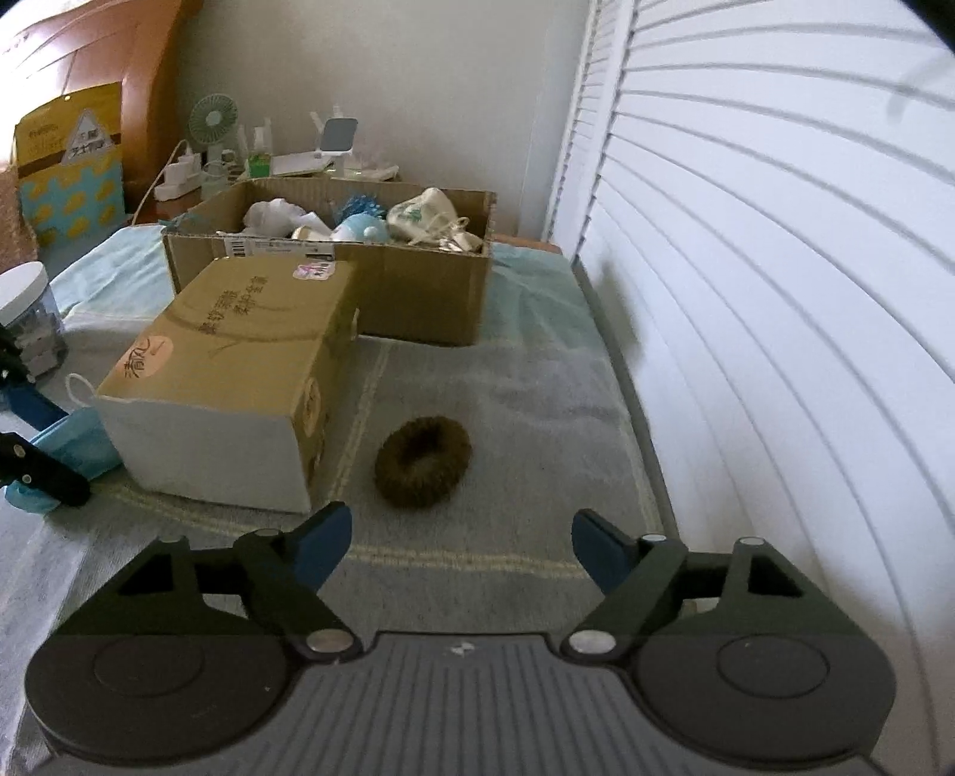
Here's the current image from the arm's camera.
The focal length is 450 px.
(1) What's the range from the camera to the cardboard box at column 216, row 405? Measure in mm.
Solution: 142 mm.
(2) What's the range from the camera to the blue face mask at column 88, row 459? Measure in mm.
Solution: 157 mm.
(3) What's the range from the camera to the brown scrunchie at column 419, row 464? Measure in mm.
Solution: 200 mm.
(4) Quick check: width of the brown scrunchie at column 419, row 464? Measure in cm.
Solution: 4.2 cm.
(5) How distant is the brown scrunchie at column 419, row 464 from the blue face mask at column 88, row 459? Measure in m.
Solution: 0.167 m.
